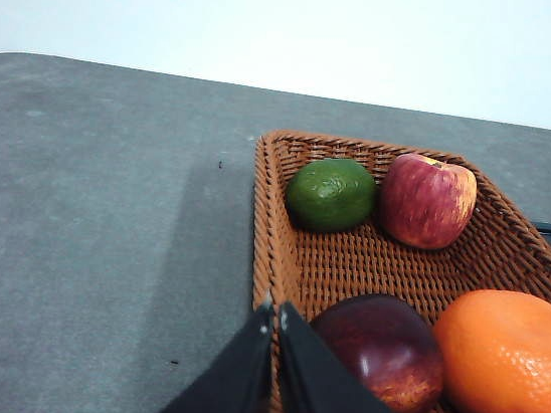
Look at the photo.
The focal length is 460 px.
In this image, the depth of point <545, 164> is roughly six hundred twenty-six millimetres.
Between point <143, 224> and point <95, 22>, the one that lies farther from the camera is point <95, 22>.
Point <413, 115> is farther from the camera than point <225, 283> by four hundred seven millimetres.
